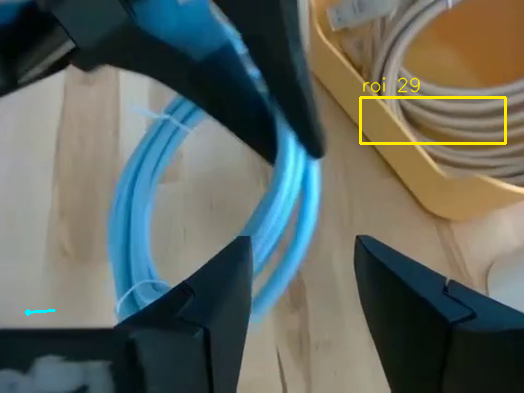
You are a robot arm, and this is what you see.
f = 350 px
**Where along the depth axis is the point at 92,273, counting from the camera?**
8.6 inches

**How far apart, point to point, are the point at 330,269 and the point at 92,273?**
5.7 inches

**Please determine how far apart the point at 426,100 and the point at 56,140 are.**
9.9 inches

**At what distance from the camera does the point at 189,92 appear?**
4.7 inches

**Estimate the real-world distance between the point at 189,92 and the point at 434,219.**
7.5 inches

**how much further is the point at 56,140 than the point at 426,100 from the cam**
1.5 inches

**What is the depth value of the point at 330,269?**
8.7 inches

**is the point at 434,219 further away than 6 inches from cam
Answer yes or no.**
yes

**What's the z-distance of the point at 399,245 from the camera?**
9.0 inches

